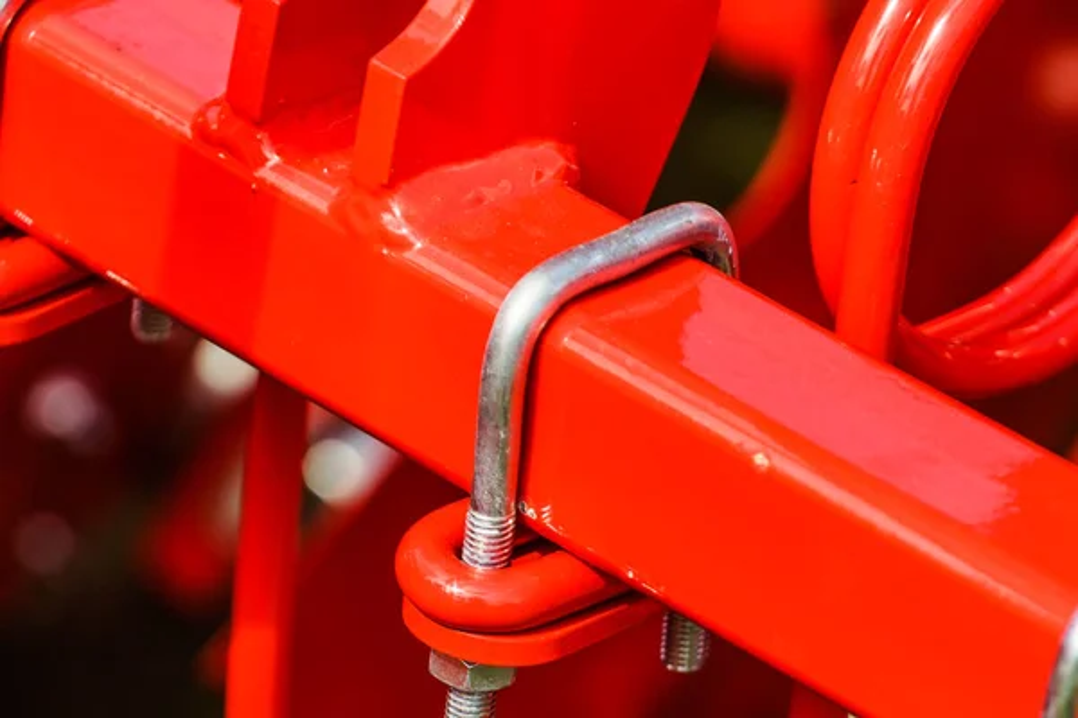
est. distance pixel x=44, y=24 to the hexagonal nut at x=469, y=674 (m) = 0.241
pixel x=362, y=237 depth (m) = 0.713
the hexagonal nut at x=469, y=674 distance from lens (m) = 0.684
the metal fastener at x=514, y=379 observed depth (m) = 0.667
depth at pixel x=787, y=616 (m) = 0.645
